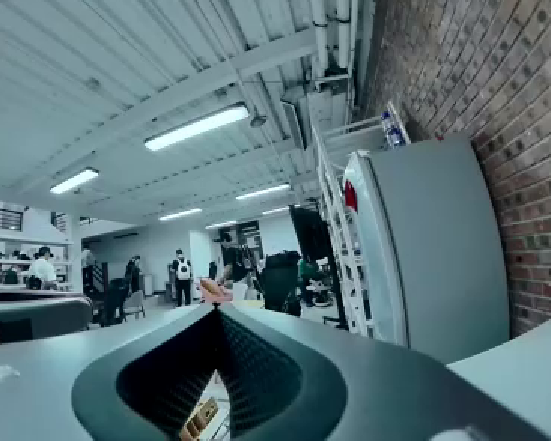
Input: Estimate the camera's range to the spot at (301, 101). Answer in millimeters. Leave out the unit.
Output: 2193
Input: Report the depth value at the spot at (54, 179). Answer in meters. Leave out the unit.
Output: 2.475
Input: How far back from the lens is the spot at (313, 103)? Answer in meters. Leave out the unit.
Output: 2.161
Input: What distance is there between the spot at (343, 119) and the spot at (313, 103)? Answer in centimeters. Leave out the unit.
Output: 59.1
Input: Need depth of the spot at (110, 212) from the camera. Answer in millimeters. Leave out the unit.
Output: 3498
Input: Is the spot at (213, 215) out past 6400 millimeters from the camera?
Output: No.
